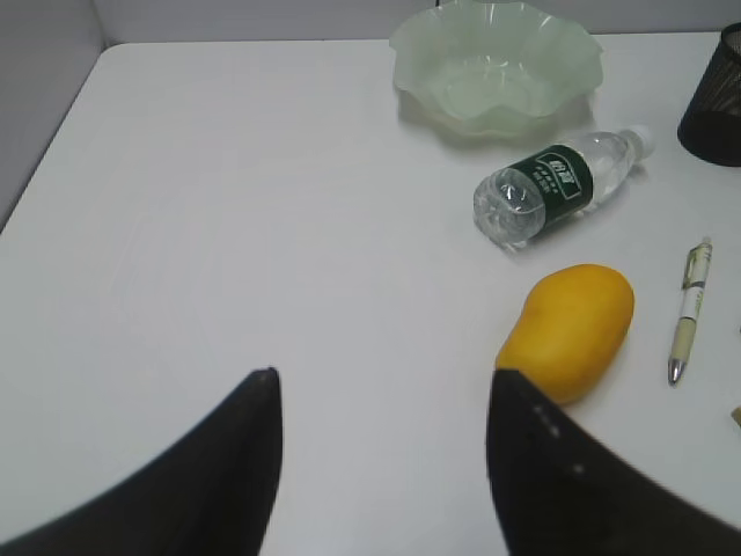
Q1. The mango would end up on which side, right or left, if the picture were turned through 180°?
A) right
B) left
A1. B

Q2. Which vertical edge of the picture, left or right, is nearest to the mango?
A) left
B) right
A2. B

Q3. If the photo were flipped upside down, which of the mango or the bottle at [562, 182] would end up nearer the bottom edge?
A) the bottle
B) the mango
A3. A

